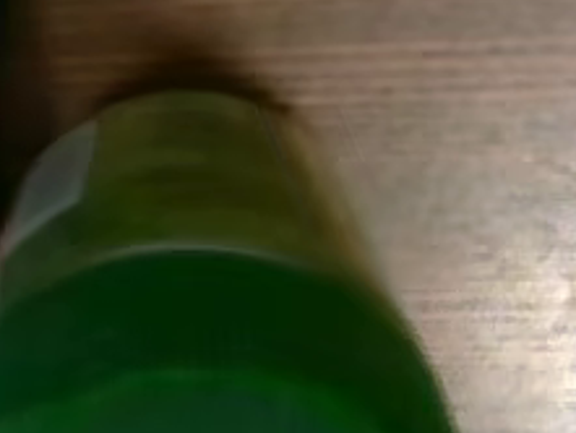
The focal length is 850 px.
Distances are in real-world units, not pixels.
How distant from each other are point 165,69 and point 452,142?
5.4 cm

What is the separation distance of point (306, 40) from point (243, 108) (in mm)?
17

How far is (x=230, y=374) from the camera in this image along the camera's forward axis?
0.239 ft

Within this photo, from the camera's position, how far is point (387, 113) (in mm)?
161

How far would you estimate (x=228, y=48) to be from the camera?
15.1 cm

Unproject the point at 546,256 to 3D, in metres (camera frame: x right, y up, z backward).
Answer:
(0.048, -0.008, -0.179)

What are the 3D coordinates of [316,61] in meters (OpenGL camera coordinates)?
(0.004, 0.027, -0.155)

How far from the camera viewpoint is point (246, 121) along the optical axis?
0.464 feet

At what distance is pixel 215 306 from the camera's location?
79mm

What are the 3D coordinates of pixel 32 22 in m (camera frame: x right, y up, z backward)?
(-0.044, 0.034, -0.143)

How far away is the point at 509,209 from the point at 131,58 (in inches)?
3.02

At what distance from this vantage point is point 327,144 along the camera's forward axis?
0.16 m

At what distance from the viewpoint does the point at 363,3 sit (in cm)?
15.1

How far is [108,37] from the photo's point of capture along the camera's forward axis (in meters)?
0.15

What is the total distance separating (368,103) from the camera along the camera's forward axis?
0.16 m
